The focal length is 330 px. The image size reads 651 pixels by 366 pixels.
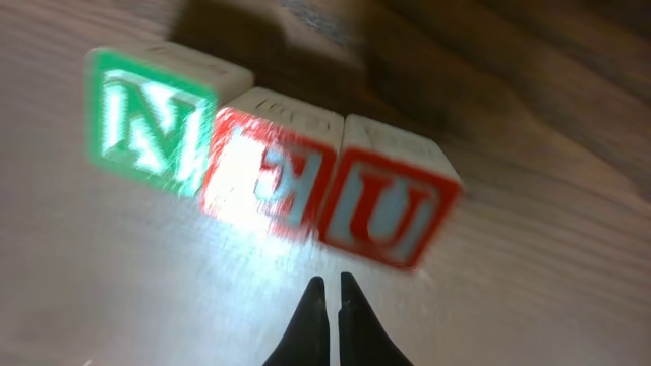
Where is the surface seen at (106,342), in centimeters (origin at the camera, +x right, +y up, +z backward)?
(-10.6, -7.9, -16.0)

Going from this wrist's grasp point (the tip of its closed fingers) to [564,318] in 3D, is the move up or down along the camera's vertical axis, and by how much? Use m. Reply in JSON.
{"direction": "down", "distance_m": 0.019}

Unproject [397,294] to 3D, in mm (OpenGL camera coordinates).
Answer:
(30, -45, -131)

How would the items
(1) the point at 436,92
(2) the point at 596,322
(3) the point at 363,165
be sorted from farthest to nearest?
1. (2) the point at 596,322
2. (1) the point at 436,92
3. (3) the point at 363,165

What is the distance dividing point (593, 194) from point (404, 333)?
8.7cm

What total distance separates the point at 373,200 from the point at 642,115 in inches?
3.36

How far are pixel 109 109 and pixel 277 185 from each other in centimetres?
4.3

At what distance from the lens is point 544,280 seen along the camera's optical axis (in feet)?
0.400

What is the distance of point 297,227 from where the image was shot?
8.5cm

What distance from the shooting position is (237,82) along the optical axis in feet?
0.285

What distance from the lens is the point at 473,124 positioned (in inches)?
3.96

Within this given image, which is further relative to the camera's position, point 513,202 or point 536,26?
point 513,202

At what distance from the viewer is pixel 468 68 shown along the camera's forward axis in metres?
0.094

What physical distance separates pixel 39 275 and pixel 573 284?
0.722 ft

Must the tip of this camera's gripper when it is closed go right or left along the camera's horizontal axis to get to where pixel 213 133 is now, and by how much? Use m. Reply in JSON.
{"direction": "left", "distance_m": 0.025}

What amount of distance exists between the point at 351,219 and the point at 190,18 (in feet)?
0.242

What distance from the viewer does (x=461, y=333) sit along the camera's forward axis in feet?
0.448

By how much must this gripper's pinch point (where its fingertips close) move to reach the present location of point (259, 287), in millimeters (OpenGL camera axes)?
(-25, -9, -41)

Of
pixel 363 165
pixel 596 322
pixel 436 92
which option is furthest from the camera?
pixel 596 322

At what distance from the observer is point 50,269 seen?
0.468ft

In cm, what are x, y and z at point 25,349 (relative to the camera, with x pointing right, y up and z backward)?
(-15.2, -8.6, -16.8)

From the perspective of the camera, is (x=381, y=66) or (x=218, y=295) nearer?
(x=381, y=66)

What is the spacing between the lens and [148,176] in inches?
3.28

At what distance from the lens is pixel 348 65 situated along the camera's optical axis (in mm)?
97

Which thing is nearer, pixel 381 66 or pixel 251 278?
pixel 381 66

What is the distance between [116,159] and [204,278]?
0.234ft

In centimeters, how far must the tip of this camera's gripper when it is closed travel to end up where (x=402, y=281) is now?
4.6
